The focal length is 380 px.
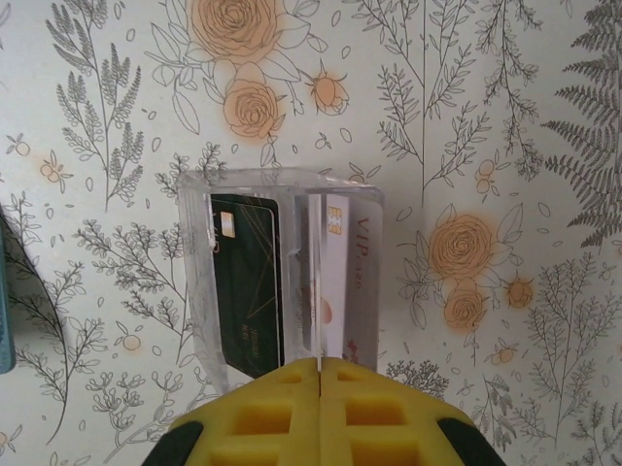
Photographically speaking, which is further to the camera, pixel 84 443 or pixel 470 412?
pixel 470 412

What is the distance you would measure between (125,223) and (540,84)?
233 mm

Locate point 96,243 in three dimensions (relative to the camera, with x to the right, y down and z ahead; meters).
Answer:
(-0.108, 0.005, 0.187)

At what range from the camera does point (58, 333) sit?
19.6 centimetres

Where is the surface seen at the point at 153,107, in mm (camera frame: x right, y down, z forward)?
(-75, -59, 176)

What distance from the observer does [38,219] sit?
0.180m

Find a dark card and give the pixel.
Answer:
(248, 291)

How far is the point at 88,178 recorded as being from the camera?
0.587ft

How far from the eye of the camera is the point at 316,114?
19.1cm

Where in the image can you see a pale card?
(340, 272)

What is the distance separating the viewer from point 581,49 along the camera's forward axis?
0.675 feet

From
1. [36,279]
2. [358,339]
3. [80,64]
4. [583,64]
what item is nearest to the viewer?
[358,339]

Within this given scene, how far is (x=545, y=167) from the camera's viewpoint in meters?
0.222

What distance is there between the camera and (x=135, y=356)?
0.207 metres

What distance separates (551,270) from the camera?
242mm

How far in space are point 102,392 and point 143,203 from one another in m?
0.111

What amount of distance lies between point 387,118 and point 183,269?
0.133 m

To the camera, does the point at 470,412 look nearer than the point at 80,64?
No

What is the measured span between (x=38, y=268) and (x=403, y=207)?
0.191 m
